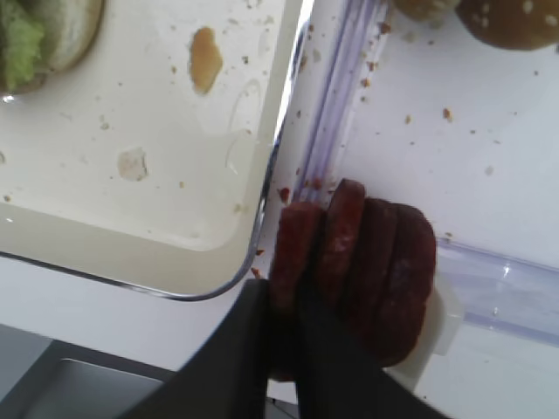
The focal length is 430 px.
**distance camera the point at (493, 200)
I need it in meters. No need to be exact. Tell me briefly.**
Looking through the camera, the point at (493, 200) is about 0.17 meters away.

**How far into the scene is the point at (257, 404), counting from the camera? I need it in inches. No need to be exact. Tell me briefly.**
Looking through the camera, the point at (257, 404) is about 4 inches away.

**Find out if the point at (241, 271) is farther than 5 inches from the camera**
yes

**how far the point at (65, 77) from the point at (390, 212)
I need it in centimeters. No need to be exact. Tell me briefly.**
Between the point at (65, 77) and the point at (390, 212), the distance is 14 centimeters.

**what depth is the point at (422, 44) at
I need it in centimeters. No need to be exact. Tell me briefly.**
Relative to the camera, the point at (422, 44) sits at a depth of 16 centimeters.

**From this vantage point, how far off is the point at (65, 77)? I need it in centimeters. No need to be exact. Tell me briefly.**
The estimated depth of the point at (65, 77) from the camera is 17 centimeters.

